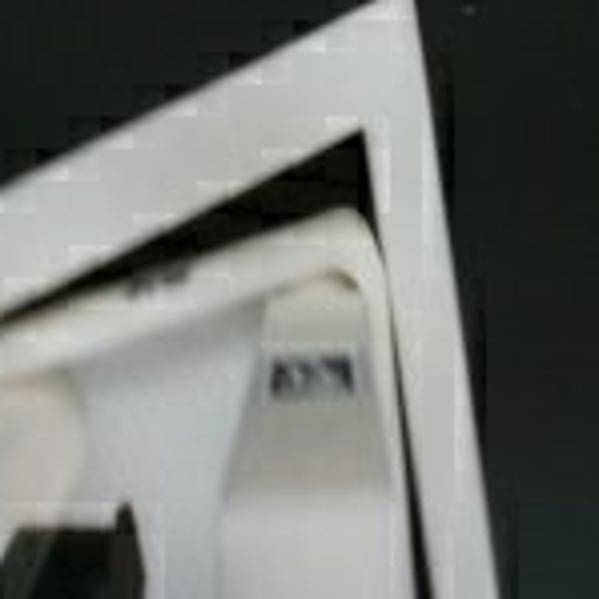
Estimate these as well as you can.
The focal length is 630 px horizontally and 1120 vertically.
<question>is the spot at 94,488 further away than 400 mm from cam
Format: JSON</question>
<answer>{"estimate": false}</answer>
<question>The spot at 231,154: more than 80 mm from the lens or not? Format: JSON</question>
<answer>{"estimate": true}</answer>
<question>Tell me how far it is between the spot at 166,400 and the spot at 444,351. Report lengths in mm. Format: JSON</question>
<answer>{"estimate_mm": 100}</answer>
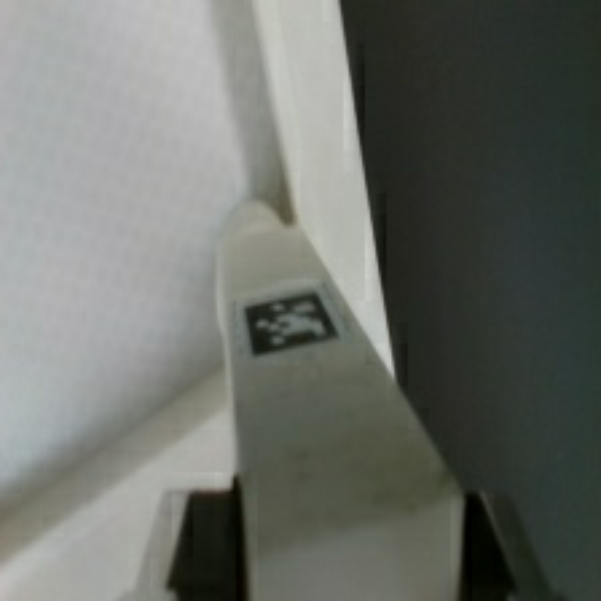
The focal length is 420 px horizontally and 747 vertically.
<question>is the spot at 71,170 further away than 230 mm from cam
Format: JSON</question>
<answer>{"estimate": false}</answer>
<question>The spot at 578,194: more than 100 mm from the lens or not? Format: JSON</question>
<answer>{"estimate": true}</answer>
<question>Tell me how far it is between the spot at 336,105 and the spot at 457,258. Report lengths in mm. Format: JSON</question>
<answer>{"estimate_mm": 87}</answer>
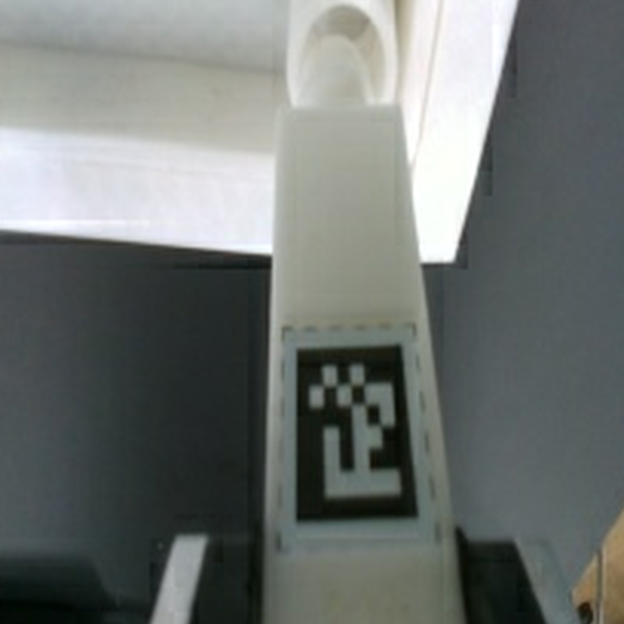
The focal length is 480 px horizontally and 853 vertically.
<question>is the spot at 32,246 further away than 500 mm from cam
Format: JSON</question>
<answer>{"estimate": false}</answer>
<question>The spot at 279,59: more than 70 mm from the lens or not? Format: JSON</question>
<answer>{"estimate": true}</answer>
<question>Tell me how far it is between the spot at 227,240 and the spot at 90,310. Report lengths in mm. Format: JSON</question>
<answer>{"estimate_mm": 103}</answer>
